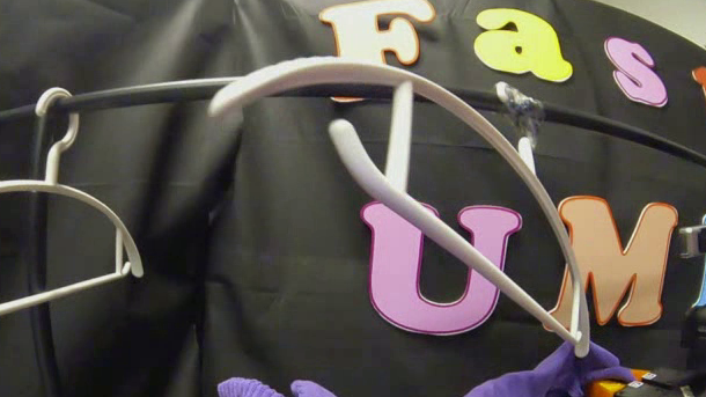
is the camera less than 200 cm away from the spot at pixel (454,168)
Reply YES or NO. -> YES.
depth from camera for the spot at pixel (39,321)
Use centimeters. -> 19.9 cm.
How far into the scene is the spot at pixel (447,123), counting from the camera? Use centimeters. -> 74.5 cm.
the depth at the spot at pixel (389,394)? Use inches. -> 25.5 in.
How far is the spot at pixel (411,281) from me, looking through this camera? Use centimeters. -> 71.1 cm.
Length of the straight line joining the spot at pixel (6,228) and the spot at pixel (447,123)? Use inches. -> 31.5 in.
